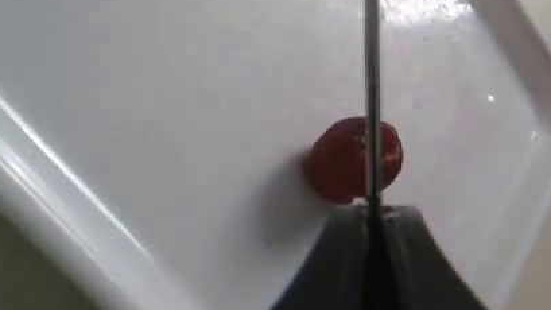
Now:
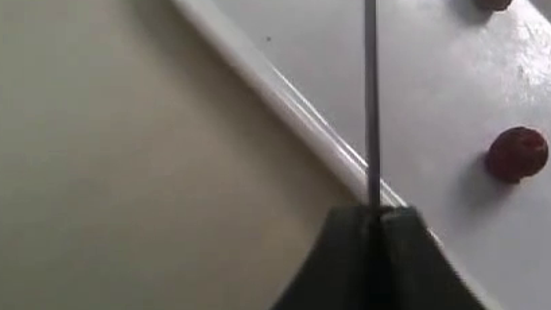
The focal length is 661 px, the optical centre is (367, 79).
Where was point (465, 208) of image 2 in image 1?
[259, 247]
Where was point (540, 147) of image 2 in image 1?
[390, 155]
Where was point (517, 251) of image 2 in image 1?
out of view
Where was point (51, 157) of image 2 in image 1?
out of view
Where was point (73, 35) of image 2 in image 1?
out of view
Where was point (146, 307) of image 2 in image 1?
out of view
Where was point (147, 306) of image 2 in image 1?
out of view
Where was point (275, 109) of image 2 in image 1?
out of view
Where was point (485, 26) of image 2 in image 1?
out of view
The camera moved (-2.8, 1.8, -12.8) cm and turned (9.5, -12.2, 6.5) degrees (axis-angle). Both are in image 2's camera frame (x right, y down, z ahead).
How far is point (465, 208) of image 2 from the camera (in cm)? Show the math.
Match in image 1: (259, 247)
Lens distortion: small
Corrected for the turn = (259, 247) rotated by (-9.5, 12.2, -6.5) degrees = (426, 372)
Shift in y = 372 - 208 = 164 px
Pixels from centre = 372 - 79 = 293 px
Depth = (focal length * move down - pixels from centre * move ahead) / shift = (661 * 1.8 - 293 * (-12.8)) / 164 = (1189.8 - (-3750.4)) / 164 = 4940.2 / 164 = 30.1 cm
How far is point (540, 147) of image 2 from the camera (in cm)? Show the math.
Match in image 1: (390, 155)
Lens distortion: small
Corrected for the turn = (390, 155) rotated by (-9.5, 12.2, -6.5) degrees = (553, 262)
Shift in y = 262 - 147 = 115 px
Pixels from centre = 262 - 79 = 183 px
Depth = (focal length * move down - pixels from centre * move ahead) / shift = (661 * 1.8 - 183 * (-12.8)) / 115 = (1189.8 - (-2342.4)) / 115 = 3532.2 / 115 = 30.7 cm
